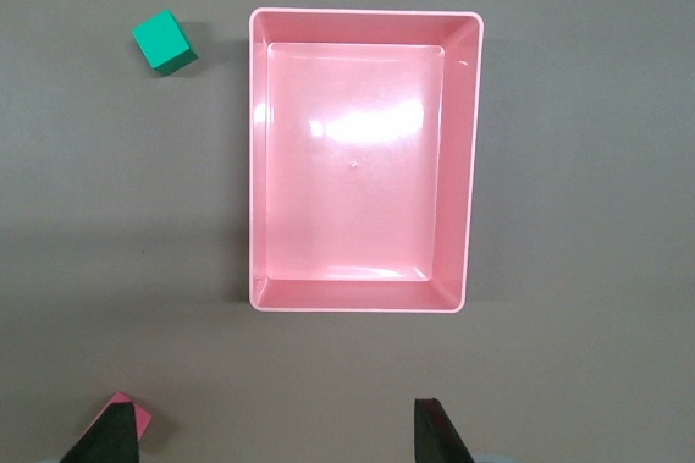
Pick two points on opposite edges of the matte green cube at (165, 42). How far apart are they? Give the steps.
Physical size ≈ 5.2 cm
Edges: (144, 55), (184, 32)
Size in the image = √((184 - 144)² + (55 - 32)²) = 46 px
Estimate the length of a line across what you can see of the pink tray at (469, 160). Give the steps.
Physical size ≈ 32.4 cm
Edges: (363, 310), (366, 11)
Size in the image = √((366 - 363)² + (310 - 11)²) = 299 px
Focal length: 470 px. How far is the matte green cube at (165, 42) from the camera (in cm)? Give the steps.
Distance from the camera = focal length · physical size / size in the image = 470 · 5.2 / 46 = 53.1 cm
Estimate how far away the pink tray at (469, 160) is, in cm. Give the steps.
Distance from the camera = focal length · physical size / size in the image = 470 · 32.4 / 299 = 50.9 cm
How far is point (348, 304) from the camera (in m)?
0.549
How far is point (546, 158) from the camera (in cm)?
60.1
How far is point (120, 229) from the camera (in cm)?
61.4
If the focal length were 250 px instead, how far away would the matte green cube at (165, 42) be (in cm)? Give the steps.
Distance from the camera = focal length · physical size / size in the image = 250 · 5.2 / 46 = 28.3 cm
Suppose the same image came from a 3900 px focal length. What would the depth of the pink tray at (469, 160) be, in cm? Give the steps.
Distance from the camera = focal length · physical size / size in the image = 3900 · 32.4 / 299 = 422.6 cm
